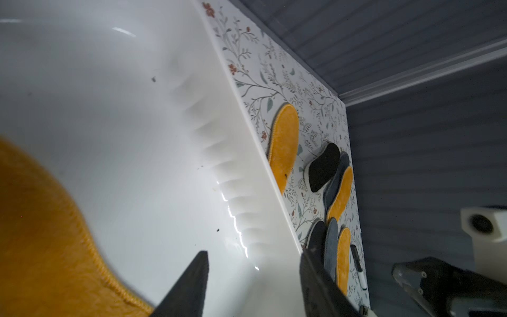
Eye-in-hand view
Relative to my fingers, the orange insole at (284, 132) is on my right.
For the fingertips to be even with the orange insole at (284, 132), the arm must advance 253 mm.
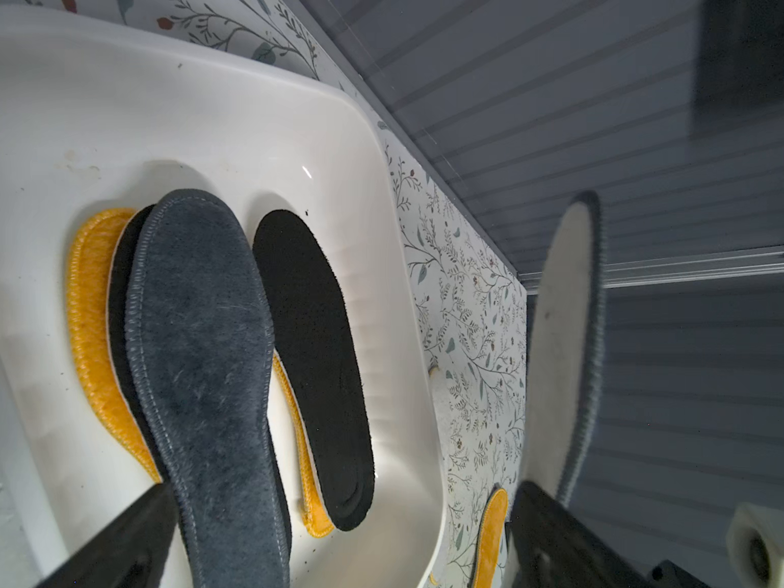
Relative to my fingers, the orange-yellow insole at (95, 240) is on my left.
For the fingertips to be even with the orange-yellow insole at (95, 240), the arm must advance 108 mm.
